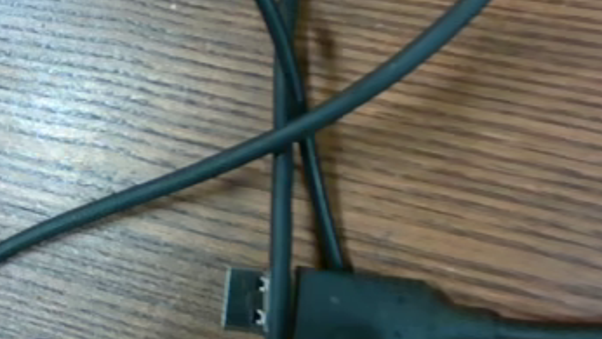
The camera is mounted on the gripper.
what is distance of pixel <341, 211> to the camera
Depth: 0.116 m.
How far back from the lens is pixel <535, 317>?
Its depth is about 0.113 m.
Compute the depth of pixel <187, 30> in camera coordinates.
It's roughly 0.121 m from the lens.
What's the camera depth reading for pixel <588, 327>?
0.111 m.
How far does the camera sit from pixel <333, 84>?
About 0.119 m.
